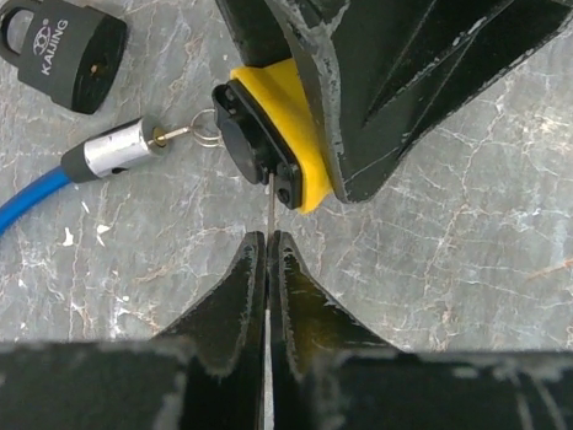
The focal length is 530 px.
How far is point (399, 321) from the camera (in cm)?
25.5
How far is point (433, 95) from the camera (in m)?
0.138
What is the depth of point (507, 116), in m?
0.241
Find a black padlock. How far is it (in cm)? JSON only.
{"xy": [67, 60], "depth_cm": 28.6}
